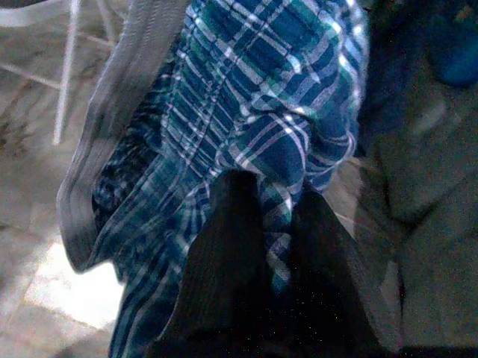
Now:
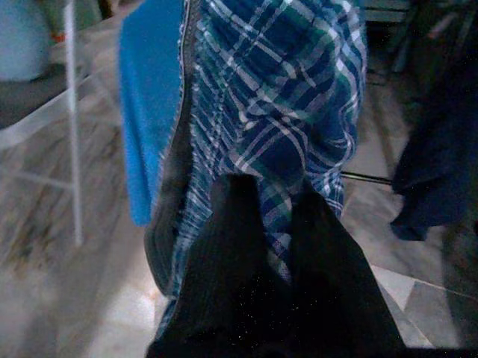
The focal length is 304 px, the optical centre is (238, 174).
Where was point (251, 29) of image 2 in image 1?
moved
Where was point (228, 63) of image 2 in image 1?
moved
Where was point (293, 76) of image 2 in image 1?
moved
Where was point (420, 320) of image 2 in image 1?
hidden
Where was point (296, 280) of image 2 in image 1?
on the gripper
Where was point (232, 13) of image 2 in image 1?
moved
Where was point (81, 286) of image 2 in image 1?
[54, 177]
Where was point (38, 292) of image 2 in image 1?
[11, 175]
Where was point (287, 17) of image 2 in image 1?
moved
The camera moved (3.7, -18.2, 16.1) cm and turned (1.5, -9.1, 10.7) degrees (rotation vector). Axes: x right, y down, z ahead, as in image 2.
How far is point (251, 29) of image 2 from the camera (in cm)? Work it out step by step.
Same point in image 1: it moved, so can't triangulate
Estimated depth: about 7.9 cm
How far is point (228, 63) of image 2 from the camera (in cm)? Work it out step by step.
Same point in image 1: it moved, so can't triangulate
Estimated depth: about 8.5 cm
